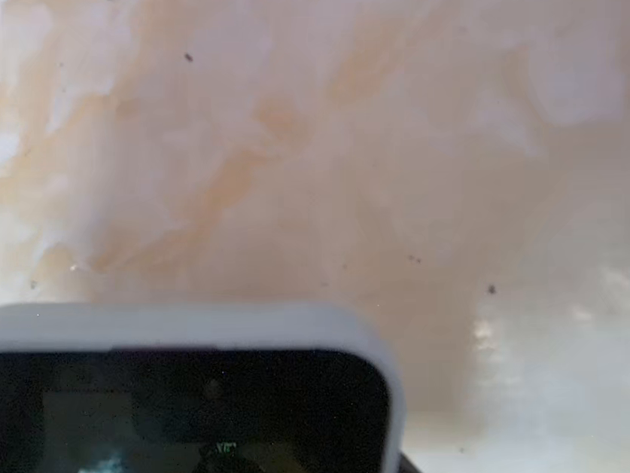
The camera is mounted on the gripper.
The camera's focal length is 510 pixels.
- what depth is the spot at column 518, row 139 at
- about 0.103 meters
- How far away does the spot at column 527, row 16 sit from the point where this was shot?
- about 0.098 meters
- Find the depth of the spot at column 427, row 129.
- about 0.103 meters
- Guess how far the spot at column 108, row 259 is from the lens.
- about 0.112 meters
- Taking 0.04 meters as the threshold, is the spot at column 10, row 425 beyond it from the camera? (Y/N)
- Y
